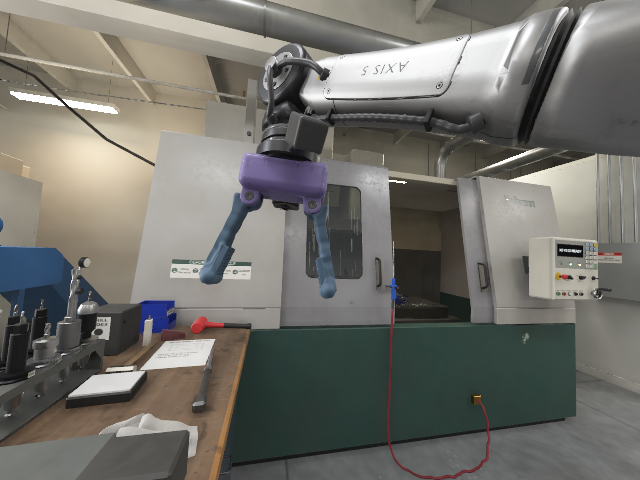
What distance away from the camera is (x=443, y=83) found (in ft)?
0.496

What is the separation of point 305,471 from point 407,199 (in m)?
2.772

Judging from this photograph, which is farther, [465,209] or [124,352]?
[465,209]

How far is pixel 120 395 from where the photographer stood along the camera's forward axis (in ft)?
2.179

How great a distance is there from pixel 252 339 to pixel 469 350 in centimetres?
160.9

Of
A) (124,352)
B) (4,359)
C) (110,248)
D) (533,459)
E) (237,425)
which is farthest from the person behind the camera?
(110,248)

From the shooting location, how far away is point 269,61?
23.1cm

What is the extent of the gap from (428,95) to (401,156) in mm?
5698

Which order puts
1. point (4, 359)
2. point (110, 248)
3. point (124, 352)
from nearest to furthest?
point (4, 359)
point (124, 352)
point (110, 248)

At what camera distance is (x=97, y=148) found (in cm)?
400.0

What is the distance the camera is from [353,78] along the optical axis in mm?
195

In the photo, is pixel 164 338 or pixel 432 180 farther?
pixel 432 180

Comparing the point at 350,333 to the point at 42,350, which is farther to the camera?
the point at 350,333

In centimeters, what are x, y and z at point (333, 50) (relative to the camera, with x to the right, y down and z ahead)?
(8.8, -123.8, 152.7)

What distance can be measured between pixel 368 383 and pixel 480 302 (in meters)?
1.107

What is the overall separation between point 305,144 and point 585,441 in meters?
3.064

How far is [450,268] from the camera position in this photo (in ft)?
11.188

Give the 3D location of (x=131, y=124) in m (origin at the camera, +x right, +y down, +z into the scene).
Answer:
(-3.329, -2.040, 4.129)

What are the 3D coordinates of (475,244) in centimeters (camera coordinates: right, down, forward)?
(131.9, 3.8, 198.3)

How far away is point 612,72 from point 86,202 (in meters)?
5.602

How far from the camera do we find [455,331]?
1.763 meters

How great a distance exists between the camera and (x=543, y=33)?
4.62 inches

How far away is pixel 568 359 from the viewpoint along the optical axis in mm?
1992
